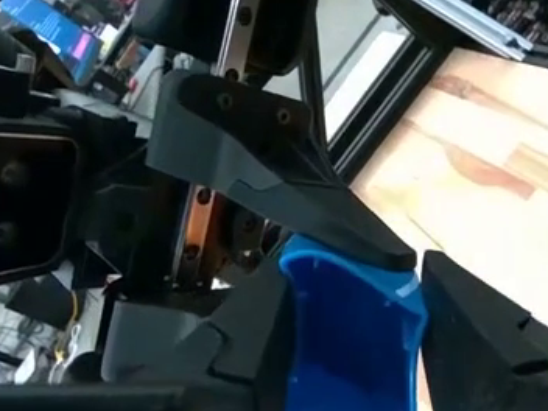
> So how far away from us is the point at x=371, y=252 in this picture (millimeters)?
113 mm
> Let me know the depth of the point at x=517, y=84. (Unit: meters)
0.45 m
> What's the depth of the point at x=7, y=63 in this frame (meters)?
0.19 m
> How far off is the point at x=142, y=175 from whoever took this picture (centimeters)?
17 cm
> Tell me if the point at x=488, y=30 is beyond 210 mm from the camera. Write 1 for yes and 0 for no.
1
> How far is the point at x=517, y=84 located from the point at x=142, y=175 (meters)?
0.40 m
